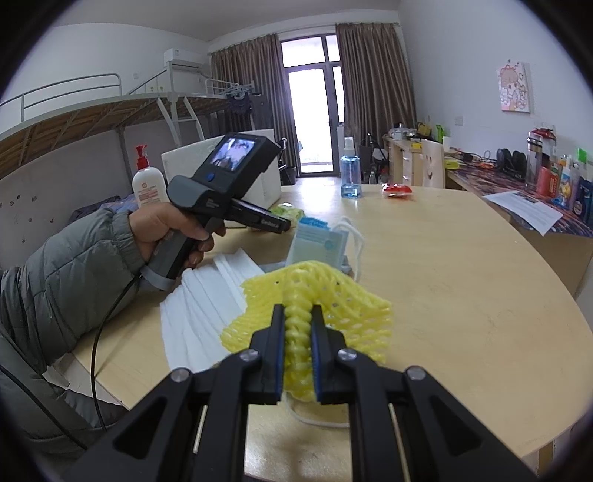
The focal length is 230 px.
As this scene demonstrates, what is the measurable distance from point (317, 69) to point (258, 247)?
153.30 inches

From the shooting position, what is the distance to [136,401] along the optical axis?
4.71 inches

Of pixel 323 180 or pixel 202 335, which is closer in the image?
pixel 202 335

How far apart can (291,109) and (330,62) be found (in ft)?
3.55

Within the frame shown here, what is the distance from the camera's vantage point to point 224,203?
0.22 metres

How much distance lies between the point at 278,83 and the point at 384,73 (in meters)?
1.69

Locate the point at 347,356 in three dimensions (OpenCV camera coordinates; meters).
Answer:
(0.018, 0.037, 0.074)

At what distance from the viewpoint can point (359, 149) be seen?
117.09 inches

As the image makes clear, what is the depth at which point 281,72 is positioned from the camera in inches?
111.16

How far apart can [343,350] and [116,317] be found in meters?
0.28

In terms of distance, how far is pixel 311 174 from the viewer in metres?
3.73

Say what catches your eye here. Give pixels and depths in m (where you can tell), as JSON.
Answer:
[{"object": "green packet", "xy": [291, 212], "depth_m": 0.339}, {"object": "grey padded sleeve", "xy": [74, 267]}, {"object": "yellow foam net sleeve", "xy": [334, 297]}, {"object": "mask pack", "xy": [319, 248], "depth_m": 0.159}, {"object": "lotion bottle", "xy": [148, 185], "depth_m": 0.377}]

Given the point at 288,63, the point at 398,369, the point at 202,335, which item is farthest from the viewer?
the point at 288,63

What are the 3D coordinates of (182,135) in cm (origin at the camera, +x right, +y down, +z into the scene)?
(-174.1, -179.0, 280.6)

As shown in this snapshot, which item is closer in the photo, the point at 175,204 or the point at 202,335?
the point at 202,335

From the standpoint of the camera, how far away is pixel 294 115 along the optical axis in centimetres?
331.4

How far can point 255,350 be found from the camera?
0.08 m

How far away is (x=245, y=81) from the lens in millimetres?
2952
